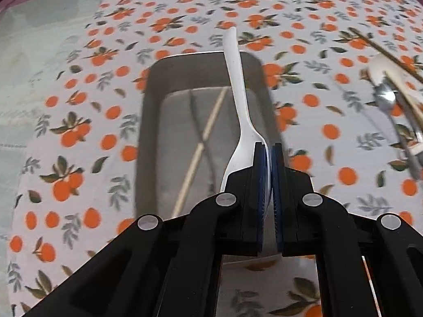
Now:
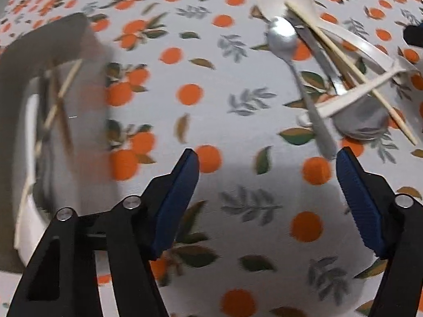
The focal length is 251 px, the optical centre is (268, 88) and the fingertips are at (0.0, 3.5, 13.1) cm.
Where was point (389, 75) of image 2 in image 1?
out of view
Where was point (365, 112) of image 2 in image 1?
out of view
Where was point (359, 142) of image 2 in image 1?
out of view
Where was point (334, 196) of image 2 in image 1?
[419, 203]
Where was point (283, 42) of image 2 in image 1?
[389, 105]
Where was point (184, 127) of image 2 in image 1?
[330, 154]
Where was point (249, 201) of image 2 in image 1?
[374, 203]
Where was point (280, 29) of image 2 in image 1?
[387, 96]
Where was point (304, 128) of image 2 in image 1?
[402, 161]
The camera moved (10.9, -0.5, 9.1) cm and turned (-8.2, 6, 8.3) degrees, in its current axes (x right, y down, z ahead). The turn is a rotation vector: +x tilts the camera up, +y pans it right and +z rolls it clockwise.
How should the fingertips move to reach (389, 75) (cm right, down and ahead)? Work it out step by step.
Same point in image 1: out of view, so can't triangulate
Depth ≈ 20.7 cm
Right of the camera ≈ 10.9 cm
Down from the camera ≈ -1.1 cm
From the fingertips = (right, down, depth) - fingertips = (10.9, -1.1, 20.7) - (0.0, 3.5, 13.1) = (10.9, -4.6, 7.6) cm
Between the fingers? no
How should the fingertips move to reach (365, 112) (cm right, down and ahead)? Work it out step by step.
Same point in image 1: out of view, so can't triangulate
Depth ≈ 18.3 cm
Right of the camera ≈ 7.5 cm
Down from the camera ≈ 1.9 cm
From the fingertips = (right, down, depth) - fingertips = (7.5, 1.9, 18.3) - (0.0, 3.5, 13.1) = (7.5, -1.6, 5.2) cm
Between the fingers? no
